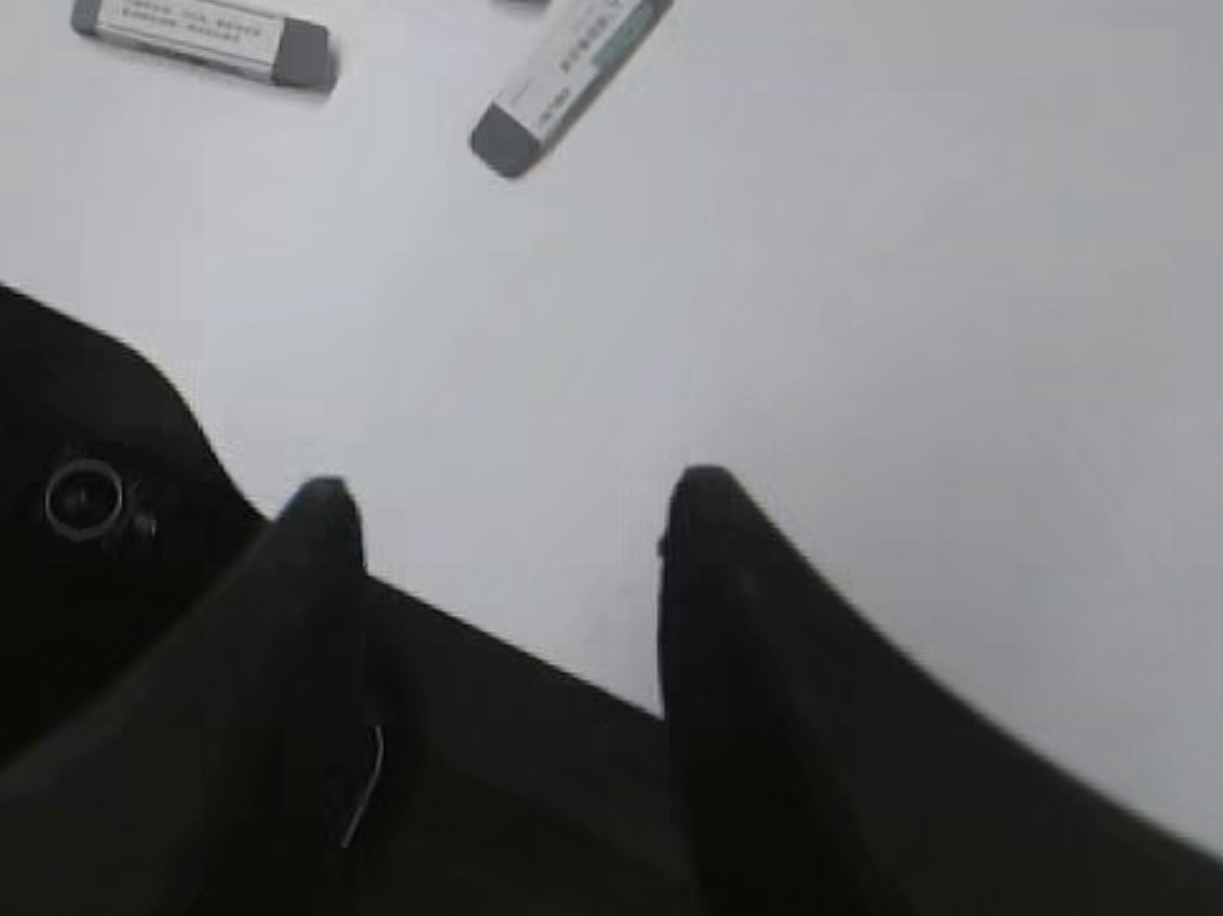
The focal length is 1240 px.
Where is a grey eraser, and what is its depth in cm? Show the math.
Location: (503, 143)
Edge pixels: (478, 123), (531, 167)
Span in pixels = √((531 - 478)² + (167 - 123)²) = 69 px
Real span ≈ 1.6 cm
Depth = focal length · real span / span in pixels = 1240 · 1.6 / 69 = 28.8 cm
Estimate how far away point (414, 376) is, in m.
0.296
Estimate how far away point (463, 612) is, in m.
0.290
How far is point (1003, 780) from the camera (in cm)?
7.1
